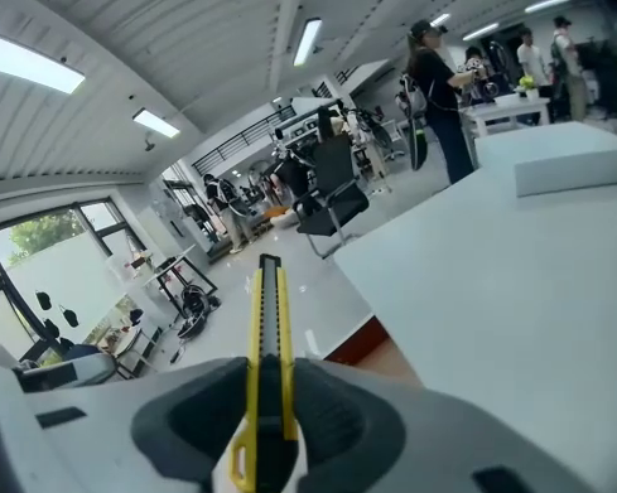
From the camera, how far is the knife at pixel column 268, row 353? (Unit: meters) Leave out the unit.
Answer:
0.098
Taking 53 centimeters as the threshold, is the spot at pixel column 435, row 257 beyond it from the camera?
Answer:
No.
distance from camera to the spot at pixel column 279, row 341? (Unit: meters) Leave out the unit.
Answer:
0.104
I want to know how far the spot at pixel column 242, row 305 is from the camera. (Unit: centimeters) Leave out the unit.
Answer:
186.1
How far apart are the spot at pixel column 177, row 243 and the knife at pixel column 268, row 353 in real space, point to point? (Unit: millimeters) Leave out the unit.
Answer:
3852
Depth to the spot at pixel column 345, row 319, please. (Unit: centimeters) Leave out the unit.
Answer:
117.2
